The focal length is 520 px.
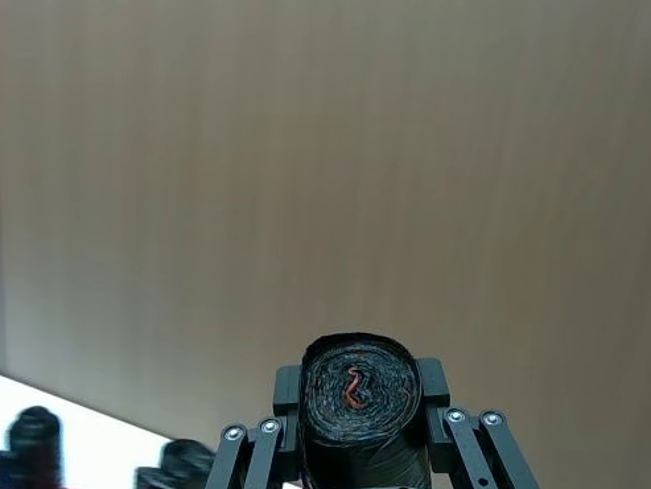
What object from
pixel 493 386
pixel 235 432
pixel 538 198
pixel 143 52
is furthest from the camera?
pixel 143 52

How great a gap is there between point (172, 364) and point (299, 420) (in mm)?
491

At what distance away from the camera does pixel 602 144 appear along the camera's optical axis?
1.264ft

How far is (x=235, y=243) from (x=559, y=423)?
1.131 ft

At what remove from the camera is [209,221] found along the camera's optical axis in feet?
1.74

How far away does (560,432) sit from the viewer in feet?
1.51

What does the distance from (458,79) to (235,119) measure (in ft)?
0.69

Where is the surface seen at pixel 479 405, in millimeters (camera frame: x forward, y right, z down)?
(482, 143, 148)

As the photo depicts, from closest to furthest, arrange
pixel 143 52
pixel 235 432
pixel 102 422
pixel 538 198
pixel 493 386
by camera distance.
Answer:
pixel 235 432
pixel 538 198
pixel 493 386
pixel 143 52
pixel 102 422

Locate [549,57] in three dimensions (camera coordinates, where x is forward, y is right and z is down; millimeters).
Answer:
(382, 171, -143)

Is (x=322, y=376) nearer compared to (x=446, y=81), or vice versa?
(x=322, y=376)

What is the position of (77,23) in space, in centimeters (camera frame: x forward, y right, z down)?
(52.4, -25.2, -22.5)

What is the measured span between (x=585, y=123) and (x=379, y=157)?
0.17 metres

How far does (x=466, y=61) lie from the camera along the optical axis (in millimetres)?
404

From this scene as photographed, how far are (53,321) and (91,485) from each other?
0.660 feet

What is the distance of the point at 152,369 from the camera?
2.003 feet

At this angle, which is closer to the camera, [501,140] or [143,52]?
[501,140]

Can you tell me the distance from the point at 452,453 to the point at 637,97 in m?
0.35

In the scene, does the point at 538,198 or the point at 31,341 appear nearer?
the point at 538,198

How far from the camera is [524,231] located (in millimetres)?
424

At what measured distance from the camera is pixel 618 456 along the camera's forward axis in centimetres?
44.9

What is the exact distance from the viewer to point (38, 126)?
0.57m

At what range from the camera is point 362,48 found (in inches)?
16.95
